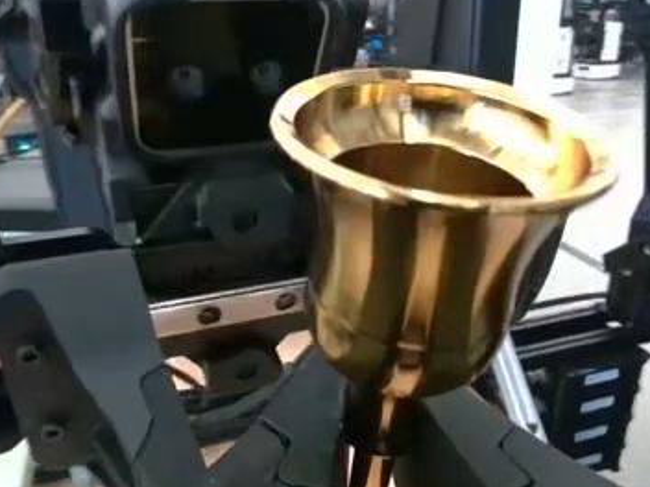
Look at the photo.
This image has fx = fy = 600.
(1) I'd like the distance from the camera to the cup seen at (370,445).
Solution: 0.084 meters
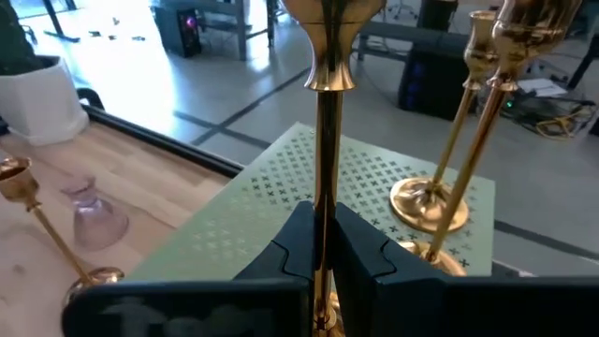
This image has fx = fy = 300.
(2) I'd like the distance from the camera to pixel (472,135).
Solution: 2.294 meters
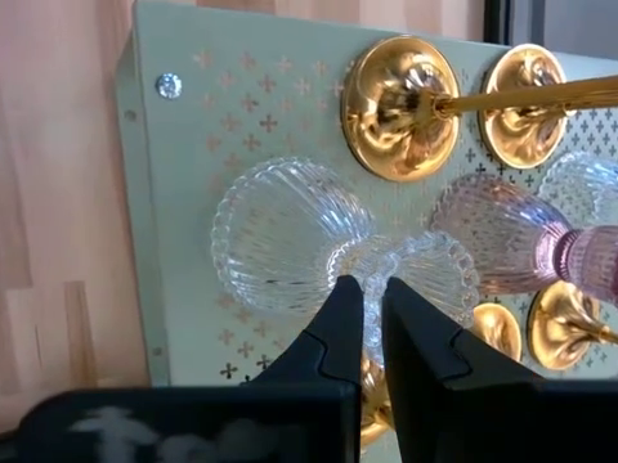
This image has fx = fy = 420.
(3) I'd like the distance from the camera to pixel (305,221).
Solution: 0.157 meters
